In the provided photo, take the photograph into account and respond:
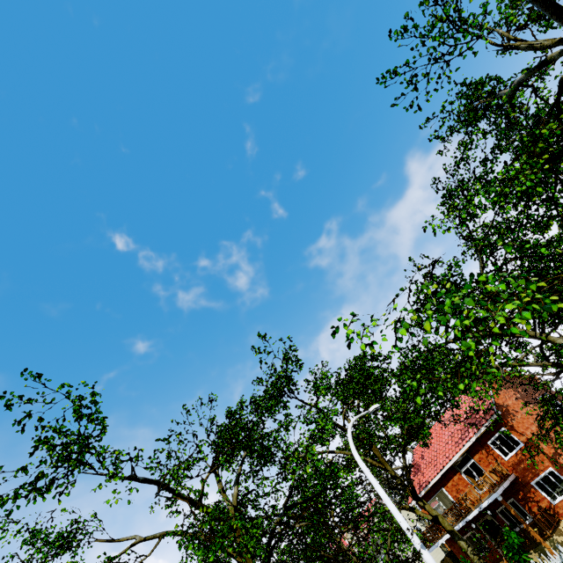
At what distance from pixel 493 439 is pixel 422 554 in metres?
19.0

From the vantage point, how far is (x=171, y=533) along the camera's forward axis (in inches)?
391

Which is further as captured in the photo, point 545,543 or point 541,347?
point 545,543

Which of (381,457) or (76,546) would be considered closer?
(76,546)

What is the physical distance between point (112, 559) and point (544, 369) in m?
25.2

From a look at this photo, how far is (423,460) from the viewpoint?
2819 centimetres

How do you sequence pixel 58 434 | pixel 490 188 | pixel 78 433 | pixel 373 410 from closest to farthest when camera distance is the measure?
pixel 490 188
pixel 58 434
pixel 78 433
pixel 373 410

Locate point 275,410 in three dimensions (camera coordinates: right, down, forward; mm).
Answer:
(-297, 6696, 14625)

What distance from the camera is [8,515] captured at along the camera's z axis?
766cm

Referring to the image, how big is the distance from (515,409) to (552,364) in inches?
498

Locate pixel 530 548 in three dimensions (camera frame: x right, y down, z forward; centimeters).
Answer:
(1630, 1752, 1847)

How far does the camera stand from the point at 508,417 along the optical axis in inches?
825

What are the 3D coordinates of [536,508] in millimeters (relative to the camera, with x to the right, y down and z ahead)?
(17458, 15588, 19297)

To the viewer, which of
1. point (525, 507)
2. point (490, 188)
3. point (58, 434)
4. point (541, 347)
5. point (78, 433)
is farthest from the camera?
point (525, 507)

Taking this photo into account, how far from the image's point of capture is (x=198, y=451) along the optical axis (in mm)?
10172

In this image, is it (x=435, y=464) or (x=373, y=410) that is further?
(x=435, y=464)

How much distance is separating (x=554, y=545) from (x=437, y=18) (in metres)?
28.0

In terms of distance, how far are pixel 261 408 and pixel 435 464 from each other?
71.1 feet

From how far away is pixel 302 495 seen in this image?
14312mm

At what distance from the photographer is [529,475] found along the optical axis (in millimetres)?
19547

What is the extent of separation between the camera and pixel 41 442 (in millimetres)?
8477

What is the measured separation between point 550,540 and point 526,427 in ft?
20.6

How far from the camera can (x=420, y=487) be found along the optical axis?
25766 mm
